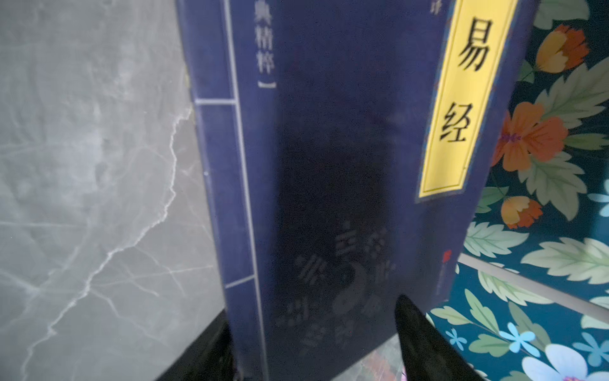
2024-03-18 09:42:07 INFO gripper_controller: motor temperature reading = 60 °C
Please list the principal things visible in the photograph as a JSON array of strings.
["navy book", "grey marbled surface", "floral-patterned surface", "dark gripper fingers"]

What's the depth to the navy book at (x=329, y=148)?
7.0 cm

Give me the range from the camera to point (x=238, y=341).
7.2 cm

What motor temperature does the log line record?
The log line records a motor temperature of 60 °C.

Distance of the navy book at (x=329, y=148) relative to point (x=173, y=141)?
8.6 cm

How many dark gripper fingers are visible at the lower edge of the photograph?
Two fingers

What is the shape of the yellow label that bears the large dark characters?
A tall, narrow rectangle

